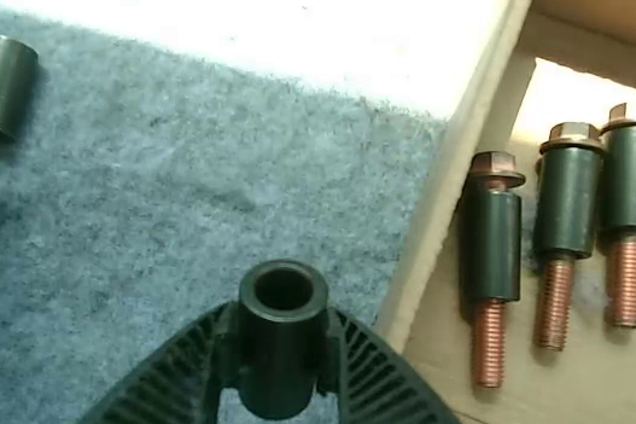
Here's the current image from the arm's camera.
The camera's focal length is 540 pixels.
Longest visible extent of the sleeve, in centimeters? 3.8
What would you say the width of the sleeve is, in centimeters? 2.5
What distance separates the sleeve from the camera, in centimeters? 11.3
